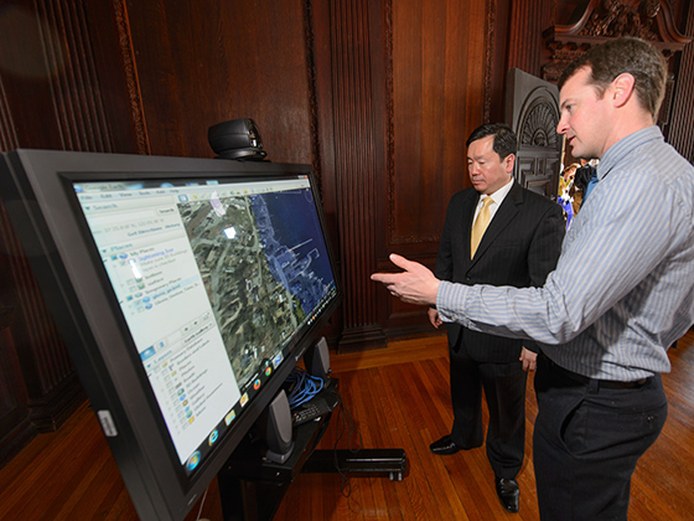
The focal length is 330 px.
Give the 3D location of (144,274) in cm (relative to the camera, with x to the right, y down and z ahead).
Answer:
(-33, 2, 55)

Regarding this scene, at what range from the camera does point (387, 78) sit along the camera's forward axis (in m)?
2.75

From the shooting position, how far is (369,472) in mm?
1694

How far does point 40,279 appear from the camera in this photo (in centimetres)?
46

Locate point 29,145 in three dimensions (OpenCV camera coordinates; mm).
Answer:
(-1975, -714, 2131)

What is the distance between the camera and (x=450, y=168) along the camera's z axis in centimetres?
303

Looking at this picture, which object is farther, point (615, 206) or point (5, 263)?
point (5, 263)

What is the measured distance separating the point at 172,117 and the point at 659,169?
2.93 meters

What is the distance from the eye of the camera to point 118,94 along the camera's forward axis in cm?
253

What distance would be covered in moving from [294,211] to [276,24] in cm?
221

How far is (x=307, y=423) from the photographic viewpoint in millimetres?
1057

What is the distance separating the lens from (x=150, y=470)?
1.66 ft

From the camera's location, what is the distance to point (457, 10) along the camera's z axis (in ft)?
9.07

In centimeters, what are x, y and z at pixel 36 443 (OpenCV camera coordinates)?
(-190, 112, 210)

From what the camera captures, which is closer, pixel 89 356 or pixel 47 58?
pixel 89 356

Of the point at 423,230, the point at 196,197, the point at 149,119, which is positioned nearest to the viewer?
the point at 196,197

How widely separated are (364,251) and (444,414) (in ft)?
4.74

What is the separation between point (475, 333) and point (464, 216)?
1.91 ft

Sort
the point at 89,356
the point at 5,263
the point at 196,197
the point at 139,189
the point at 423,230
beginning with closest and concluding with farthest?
the point at 89,356 < the point at 139,189 < the point at 196,197 < the point at 5,263 < the point at 423,230

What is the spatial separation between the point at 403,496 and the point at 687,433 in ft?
5.88

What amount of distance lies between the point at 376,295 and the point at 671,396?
2249 millimetres

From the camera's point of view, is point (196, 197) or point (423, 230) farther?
point (423, 230)

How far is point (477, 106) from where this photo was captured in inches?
116
